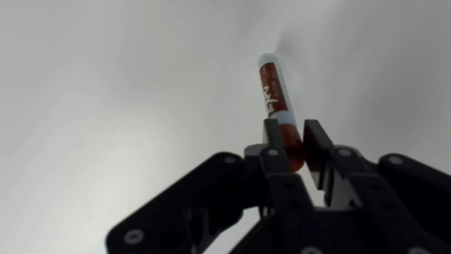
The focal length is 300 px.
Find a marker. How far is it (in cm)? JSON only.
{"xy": [279, 110], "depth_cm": 18.5}
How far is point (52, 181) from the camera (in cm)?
31.0
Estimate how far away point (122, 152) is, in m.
0.308
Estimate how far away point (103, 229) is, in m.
0.314
